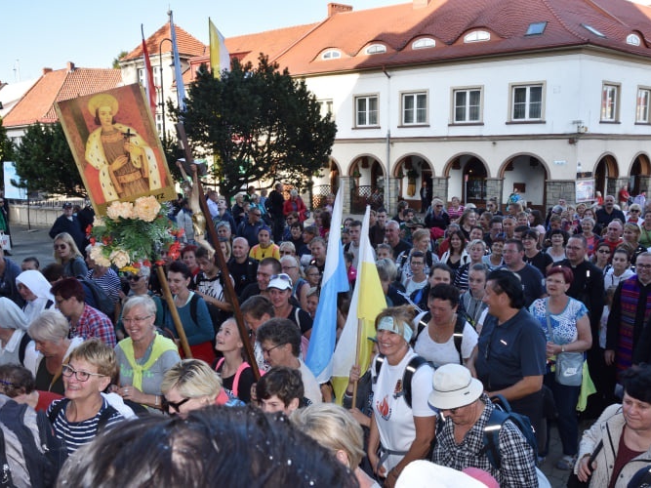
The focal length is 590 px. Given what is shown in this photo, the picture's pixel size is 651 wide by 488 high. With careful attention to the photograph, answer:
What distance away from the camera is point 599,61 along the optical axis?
26150 millimetres

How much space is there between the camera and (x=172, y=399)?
10.5 ft

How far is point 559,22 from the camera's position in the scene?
87.1 feet

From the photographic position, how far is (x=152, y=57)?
38.8m

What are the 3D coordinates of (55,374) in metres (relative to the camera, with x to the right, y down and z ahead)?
(-2.01, 0.97, 4.30)

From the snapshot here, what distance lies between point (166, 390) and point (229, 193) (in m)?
16.4

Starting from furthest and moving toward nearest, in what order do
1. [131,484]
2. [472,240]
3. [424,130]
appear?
[424,130] > [472,240] > [131,484]

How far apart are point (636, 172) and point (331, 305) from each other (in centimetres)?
3169

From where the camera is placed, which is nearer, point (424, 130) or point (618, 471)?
point (618, 471)

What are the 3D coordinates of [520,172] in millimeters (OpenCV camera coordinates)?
(9886, -3637, 29954)

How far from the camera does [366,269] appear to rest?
4.64 meters

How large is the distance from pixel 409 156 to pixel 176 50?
16977 millimetres

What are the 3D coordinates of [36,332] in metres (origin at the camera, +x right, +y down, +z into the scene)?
(-2.07, 0.63, 4.15)

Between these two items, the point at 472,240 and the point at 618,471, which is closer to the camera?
the point at 618,471

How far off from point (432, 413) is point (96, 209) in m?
2.94

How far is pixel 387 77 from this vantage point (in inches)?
1188

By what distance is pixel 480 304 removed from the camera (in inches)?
236

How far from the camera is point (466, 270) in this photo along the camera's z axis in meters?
7.36

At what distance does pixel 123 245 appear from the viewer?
4395mm

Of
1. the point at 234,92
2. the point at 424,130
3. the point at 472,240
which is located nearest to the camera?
the point at 472,240

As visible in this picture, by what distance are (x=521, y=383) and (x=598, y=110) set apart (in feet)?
85.4

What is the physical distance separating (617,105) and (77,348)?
2946 cm

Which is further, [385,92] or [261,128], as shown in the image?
[385,92]
